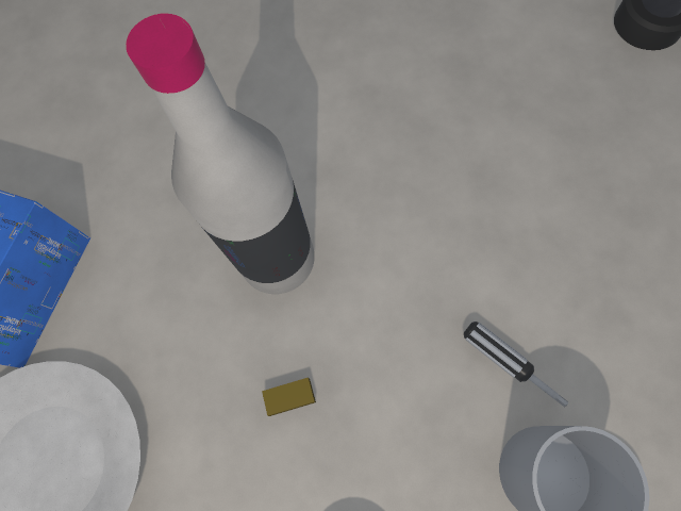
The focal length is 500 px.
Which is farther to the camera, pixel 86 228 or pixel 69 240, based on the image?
pixel 86 228

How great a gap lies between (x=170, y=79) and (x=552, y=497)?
0.426m

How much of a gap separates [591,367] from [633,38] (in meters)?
0.366

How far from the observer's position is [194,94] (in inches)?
9.38

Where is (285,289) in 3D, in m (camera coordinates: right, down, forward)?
(-0.053, 0.032, 0.482)

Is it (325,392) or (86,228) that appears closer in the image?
(325,392)

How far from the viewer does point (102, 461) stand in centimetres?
44.8

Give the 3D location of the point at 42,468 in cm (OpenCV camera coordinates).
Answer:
(-26.6, 19.0, 44.8)

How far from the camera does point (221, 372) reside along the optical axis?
0.471 meters

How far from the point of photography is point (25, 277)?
449 millimetres

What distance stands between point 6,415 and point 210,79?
0.399m

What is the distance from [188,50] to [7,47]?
0.544m

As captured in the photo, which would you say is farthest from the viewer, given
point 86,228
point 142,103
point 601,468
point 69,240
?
point 142,103

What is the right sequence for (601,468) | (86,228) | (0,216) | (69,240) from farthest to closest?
(86,228)
(69,240)
(0,216)
(601,468)

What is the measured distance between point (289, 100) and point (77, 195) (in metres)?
0.253

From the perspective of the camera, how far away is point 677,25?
528 millimetres

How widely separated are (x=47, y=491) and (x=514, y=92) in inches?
23.77

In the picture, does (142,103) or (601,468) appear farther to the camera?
(142,103)

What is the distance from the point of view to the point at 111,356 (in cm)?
48.2

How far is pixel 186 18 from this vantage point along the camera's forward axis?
0.610m

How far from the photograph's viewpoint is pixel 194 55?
0.732 ft

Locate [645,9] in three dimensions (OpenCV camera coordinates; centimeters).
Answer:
(32.6, -26.3, 53.7)

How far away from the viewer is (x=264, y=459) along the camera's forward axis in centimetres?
44.5
